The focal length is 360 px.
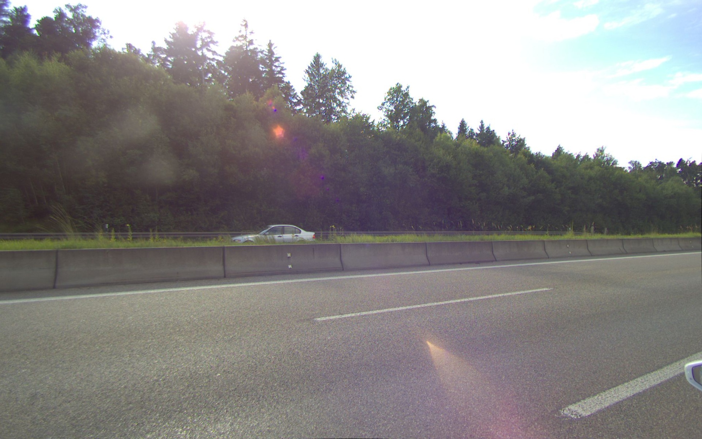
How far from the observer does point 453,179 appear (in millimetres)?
41934

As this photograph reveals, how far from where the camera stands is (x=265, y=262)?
1011 centimetres

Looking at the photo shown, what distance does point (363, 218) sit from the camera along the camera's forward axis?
122 feet

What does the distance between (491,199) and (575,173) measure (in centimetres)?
1551

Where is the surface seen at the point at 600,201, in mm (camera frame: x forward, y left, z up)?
(58451, -40023, 3269)

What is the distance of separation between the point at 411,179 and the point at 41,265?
112ft

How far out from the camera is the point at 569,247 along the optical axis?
17.6 metres

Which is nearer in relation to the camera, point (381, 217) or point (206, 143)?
point (206, 143)

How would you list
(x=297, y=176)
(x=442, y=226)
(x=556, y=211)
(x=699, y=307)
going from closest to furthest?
(x=699, y=307)
(x=297, y=176)
(x=442, y=226)
(x=556, y=211)

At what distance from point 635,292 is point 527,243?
8.27m

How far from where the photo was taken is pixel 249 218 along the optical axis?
104 ft

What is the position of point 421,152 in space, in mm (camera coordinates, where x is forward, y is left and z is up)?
(43679, -8192, 8070)

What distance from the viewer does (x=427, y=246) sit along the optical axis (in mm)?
13165

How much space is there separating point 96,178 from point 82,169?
164cm

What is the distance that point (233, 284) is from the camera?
26.9 ft

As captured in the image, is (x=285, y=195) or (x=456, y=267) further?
(x=285, y=195)

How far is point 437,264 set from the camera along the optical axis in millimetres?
12555

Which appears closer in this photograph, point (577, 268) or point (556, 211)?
point (577, 268)

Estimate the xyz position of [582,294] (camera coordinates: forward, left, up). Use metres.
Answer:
(7.57, -4.82, -1.46)

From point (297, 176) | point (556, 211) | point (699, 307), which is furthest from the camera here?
point (556, 211)

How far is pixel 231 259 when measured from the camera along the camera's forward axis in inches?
383

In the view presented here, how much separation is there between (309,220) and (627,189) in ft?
191

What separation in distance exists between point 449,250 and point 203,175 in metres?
23.4
